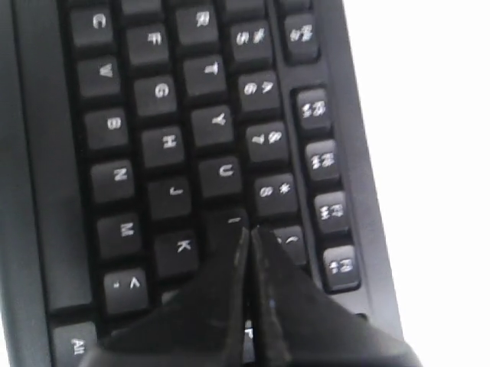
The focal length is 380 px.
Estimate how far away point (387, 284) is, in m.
0.136
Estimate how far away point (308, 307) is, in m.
0.070
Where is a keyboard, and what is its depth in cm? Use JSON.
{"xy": [200, 128], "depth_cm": 13.7}
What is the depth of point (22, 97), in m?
0.139
